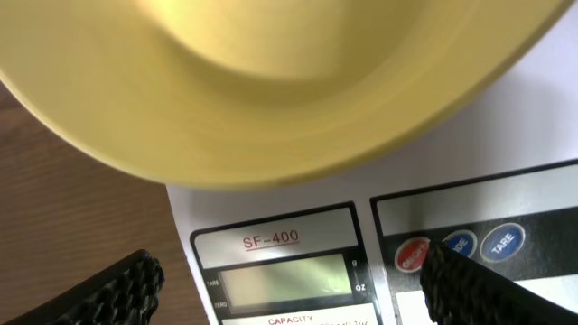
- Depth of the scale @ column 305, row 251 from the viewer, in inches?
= 4.4
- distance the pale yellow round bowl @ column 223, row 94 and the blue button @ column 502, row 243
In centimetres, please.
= 10.4
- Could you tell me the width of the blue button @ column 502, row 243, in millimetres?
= 15
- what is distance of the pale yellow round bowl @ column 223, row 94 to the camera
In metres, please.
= 0.089
